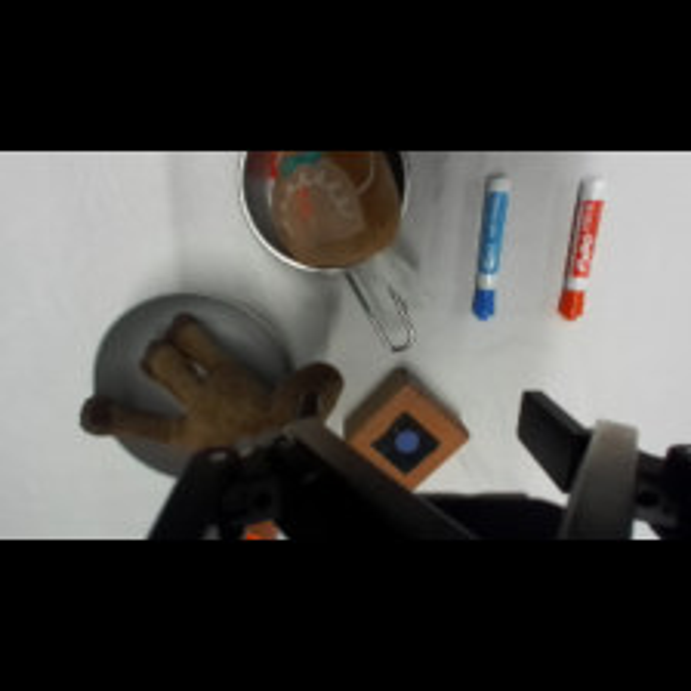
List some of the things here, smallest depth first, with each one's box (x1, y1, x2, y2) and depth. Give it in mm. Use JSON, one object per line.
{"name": "brown stuffed animal", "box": [80, 315, 342, 450], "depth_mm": 290}
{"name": "blue marker", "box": [472, 176, 509, 321], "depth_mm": 323}
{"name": "metal pot", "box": [238, 151, 416, 352], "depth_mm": 326}
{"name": "red marker", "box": [558, 179, 608, 321], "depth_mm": 328}
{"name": "orange wooden block", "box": [346, 370, 469, 490], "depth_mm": 359}
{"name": "gray plate", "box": [96, 296, 293, 478], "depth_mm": 366}

